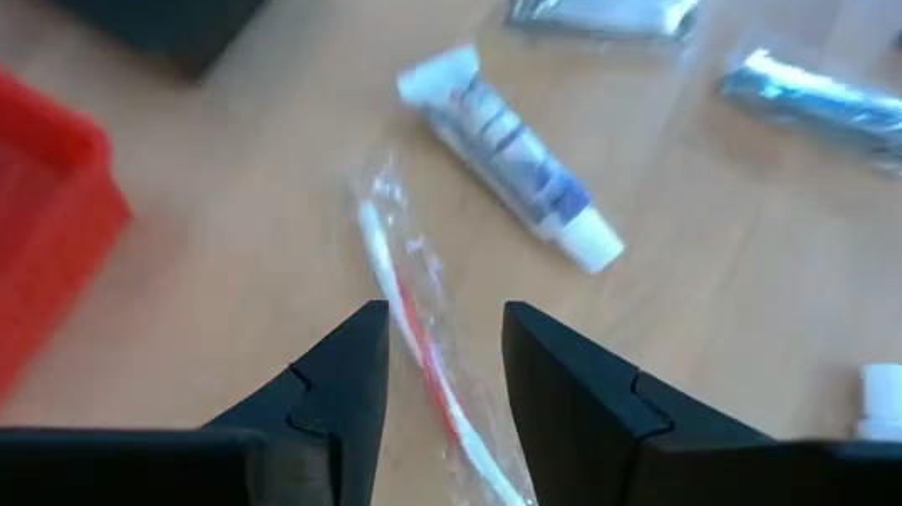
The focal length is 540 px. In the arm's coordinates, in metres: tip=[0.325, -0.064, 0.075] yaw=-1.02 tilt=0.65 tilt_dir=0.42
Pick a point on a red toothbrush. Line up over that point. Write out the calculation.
Red toothbrush: at (398, 265)
Spot straight below the gripper: (399, 353)
Gap right in the picture ≈ -0.001 m
Gap up in the picture ≈ 0.031 m
Picture right, in the arm's axes = (cos(yaw), sin(yaw)) = (cos(-1.02), sin(-1.02)) = (0.523, -0.852)
Picture up, in the arm's axes = (-sin(yaw), cos(yaw)) = (0.852, 0.523)
Move = gap right × picture right + gap up × picture up = -0.001 × (0.523, -0.852) + 0.031 × (0.852, 0.523) = (0.026, 0.017) m
New position = tip + move = (0.325, -0.064) + (0.026, 0.017) = (0.351, -0.047) m
Length of the move = √(0.026² + 0.017²) = 0.031 m
Lined up already (within 0.02 m)? 0.031 ≥ 0.02, so no
